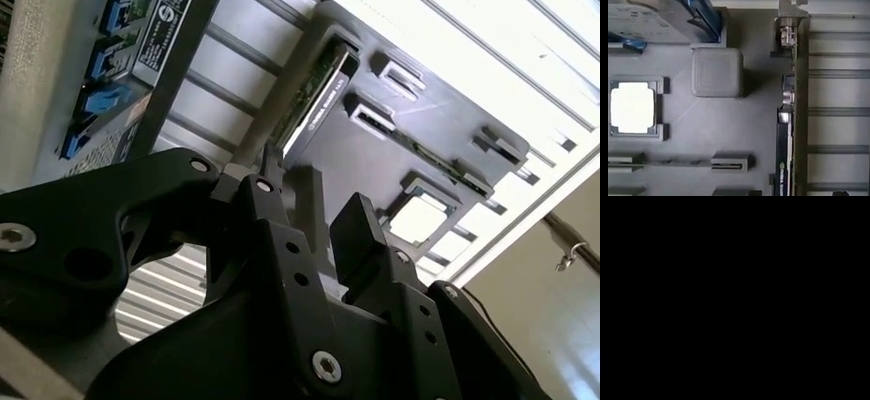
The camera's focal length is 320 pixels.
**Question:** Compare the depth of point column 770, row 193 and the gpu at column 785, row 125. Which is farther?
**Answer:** point column 770, row 193

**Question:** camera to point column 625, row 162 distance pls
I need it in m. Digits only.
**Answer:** 0.315

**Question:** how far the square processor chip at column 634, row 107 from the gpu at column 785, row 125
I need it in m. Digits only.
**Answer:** 0.157

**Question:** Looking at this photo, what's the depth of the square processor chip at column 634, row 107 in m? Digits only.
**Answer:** 0.320

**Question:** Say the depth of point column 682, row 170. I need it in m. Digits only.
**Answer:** 0.331

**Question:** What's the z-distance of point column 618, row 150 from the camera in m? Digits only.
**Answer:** 0.335

